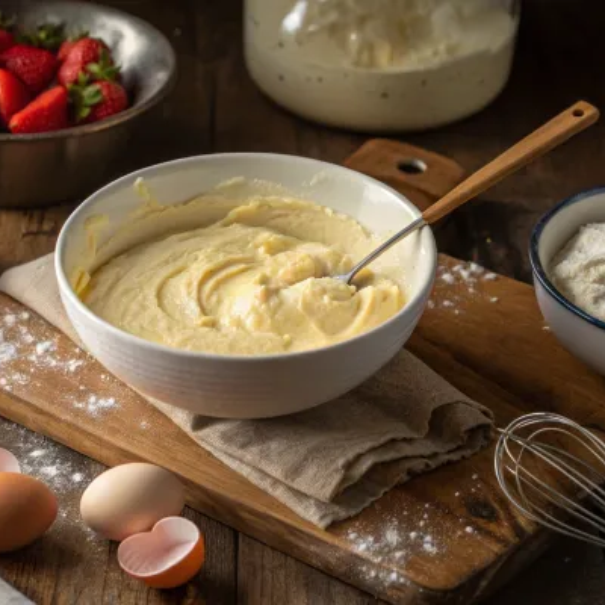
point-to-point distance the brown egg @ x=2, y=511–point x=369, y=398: 22.4 centimeters
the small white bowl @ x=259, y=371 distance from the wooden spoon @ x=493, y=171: 20.3 centimeters
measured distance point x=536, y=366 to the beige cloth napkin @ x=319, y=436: 16.5 centimeters
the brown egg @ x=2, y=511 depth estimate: 94.2 centimeters
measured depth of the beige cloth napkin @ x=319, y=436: 99.7 centimeters
